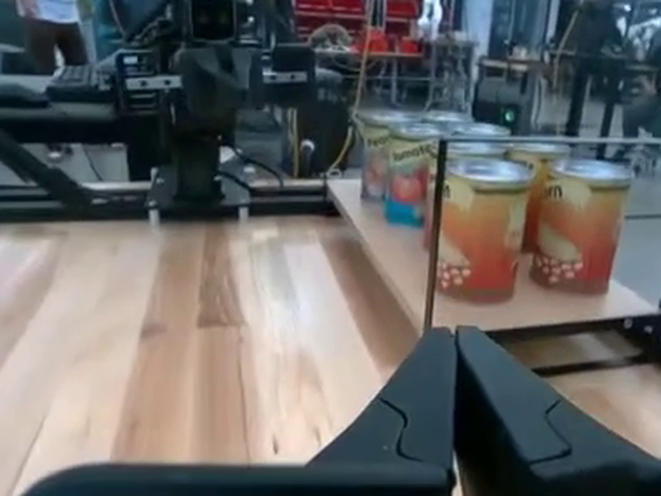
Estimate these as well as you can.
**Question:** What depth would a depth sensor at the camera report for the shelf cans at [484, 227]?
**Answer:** 40.5 cm

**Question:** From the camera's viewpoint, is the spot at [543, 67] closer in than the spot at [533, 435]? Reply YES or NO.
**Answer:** NO

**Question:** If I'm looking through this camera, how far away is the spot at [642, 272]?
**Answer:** 260.4 cm

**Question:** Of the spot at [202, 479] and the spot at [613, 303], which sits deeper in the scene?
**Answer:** the spot at [613, 303]

